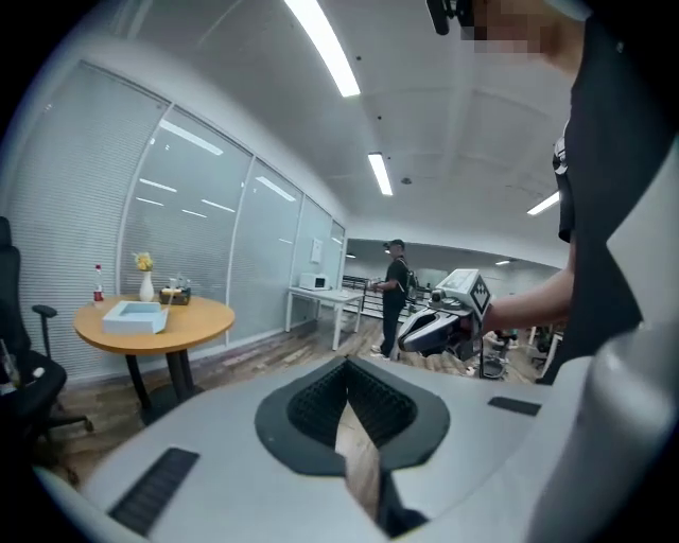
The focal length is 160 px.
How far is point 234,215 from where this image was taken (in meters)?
1.548

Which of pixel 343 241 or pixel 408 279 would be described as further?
pixel 343 241

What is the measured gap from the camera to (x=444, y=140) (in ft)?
6.872

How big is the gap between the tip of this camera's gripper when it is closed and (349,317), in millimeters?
4082

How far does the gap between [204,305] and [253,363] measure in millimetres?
942

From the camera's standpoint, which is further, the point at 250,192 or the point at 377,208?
the point at 377,208

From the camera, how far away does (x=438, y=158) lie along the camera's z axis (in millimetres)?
2564

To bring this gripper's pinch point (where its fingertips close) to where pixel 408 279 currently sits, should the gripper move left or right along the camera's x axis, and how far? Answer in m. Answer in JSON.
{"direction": "right", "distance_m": 0.846}

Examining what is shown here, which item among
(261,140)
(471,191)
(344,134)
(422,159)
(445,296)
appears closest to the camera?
(445,296)

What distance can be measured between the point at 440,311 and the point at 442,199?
4.818 metres

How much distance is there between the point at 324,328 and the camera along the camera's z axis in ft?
9.841

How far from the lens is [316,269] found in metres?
3.221

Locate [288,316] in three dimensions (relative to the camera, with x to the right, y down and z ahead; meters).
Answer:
(-0.867, 0.720, 2.475)

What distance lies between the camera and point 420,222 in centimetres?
398.8

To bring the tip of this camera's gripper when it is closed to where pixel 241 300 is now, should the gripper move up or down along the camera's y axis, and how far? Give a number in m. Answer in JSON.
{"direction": "down", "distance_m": 0.291}

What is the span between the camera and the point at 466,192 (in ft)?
10.527

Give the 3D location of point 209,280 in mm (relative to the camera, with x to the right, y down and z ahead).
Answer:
(-1352, 83, 1366)

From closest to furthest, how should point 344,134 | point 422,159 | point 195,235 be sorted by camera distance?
point 195,235 < point 344,134 < point 422,159

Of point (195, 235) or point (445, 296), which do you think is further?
point (195, 235)

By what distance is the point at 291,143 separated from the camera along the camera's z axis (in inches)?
85.79

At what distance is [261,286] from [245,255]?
1.610 ft

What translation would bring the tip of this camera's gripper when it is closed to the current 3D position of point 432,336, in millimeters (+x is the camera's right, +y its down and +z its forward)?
(123, 39, 93)

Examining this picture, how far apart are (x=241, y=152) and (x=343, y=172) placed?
2.508 m

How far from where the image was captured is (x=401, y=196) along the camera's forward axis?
4126 mm

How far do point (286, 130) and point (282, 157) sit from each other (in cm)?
53.1

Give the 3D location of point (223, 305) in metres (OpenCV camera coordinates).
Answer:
(-0.901, 0.257, 1.045)

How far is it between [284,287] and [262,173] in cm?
168.8
